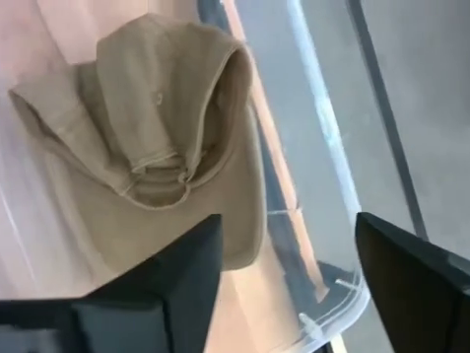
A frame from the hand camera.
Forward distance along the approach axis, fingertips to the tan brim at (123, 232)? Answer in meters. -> 0.124 m
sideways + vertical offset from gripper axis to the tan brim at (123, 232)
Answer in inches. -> left 4.8 in / down 2.9 in
